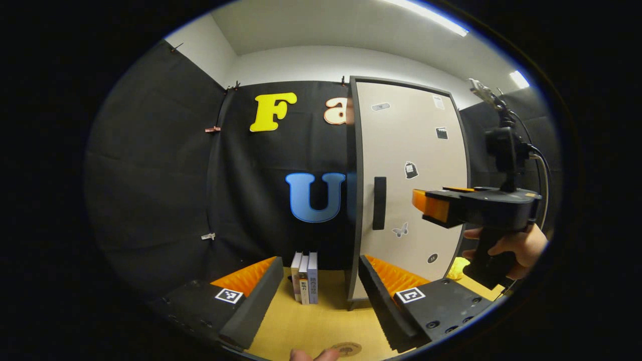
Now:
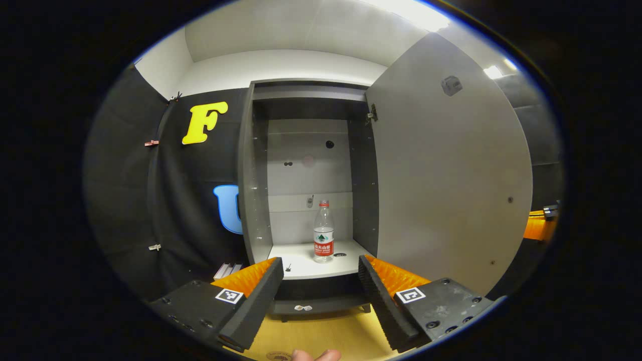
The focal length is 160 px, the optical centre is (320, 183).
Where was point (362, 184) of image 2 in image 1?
hidden
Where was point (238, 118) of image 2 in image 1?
[309, 109]
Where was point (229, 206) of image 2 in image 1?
[302, 194]
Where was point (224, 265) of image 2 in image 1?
[298, 254]
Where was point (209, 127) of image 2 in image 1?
[280, 116]
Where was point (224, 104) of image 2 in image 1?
[293, 95]
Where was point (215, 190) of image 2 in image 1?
[288, 178]
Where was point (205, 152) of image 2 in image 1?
[275, 140]
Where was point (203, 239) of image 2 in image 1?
[267, 227]
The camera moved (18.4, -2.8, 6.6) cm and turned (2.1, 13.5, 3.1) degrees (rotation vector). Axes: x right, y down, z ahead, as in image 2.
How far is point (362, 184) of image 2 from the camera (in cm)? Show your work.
Match in image 1: hidden, so can't triangulate
Depth: about 54.8 cm
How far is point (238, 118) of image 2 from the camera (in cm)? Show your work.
Match in image 1: (309, 109)
Lens distortion: too large to triangulate
Depth: about 76.7 cm
